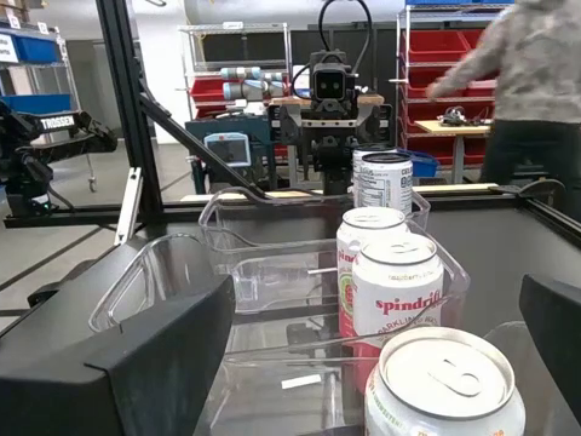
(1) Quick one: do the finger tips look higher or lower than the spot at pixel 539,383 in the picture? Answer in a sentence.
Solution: In the picture, the finger tips appear higher than the spot at pixel 539,383.
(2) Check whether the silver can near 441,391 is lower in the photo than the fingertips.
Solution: Yes.
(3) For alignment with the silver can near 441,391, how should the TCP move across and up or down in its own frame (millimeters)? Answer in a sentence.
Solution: The gripper should go 29 millimeters to the right and 63 millimeters down.
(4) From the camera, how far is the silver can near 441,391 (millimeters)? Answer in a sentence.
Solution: The camera is separated from the silver can near 441,391 by 156 millimeters.
